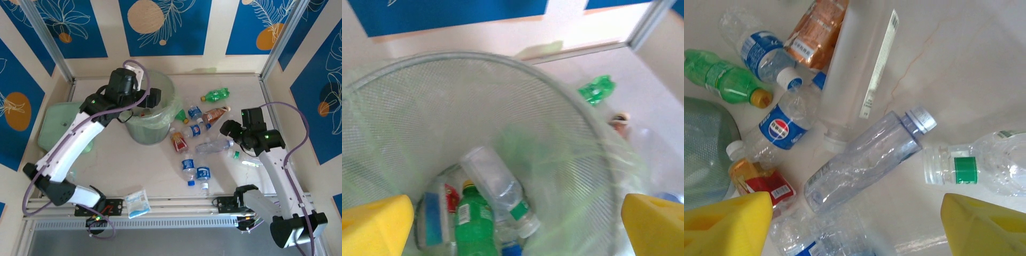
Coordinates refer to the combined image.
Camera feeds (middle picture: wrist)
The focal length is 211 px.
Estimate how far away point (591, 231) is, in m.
0.20
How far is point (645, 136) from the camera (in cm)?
54.6
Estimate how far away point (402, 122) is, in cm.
24.7
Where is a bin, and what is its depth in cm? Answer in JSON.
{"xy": [475, 56], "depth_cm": 22.3}
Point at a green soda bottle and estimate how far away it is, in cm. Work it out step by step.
Pixel: (473, 227)
Endpoints: (455, 222), (493, 217)
Size in pixels = √((493 - 455)² + (222 - 217)²) = 38 px
True size ≈ 6.1 cm
Distance = focal length · true size / size in pixels = 211 · 6.1 / 38 = 33.9 cm
